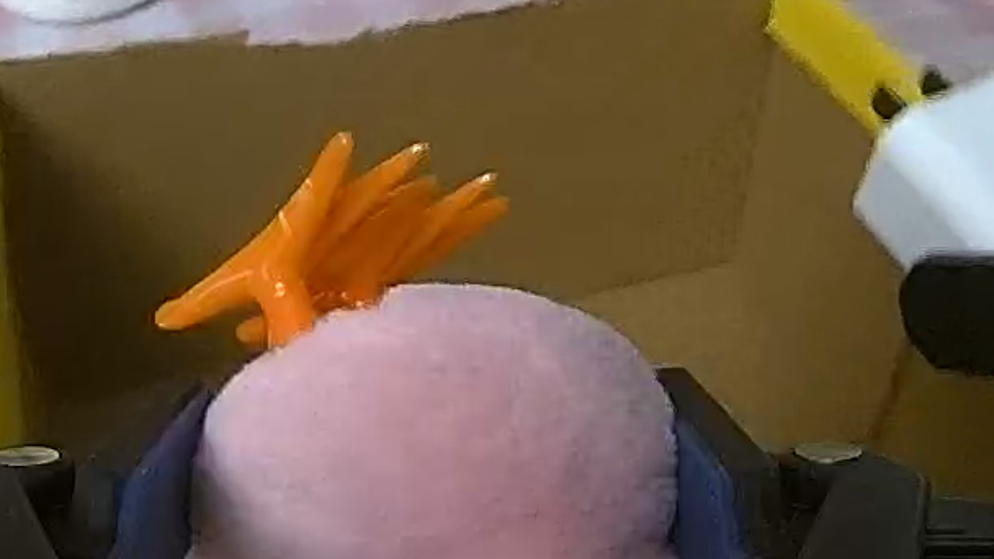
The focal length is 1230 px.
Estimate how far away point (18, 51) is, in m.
0.539
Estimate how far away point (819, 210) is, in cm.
36.1
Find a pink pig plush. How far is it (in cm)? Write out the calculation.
Pixel: (434, 492)
Edge pixels: (195, 484), (667, 534)
Size in the image = √((667 - 195)² + (534 - 484)²) = 475 px
Real size ≈ 4.8 cm
Depth = focal length × real size / size in the image = 1230 × 4.8 / 475 = 12.4 cm
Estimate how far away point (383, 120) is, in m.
0.345
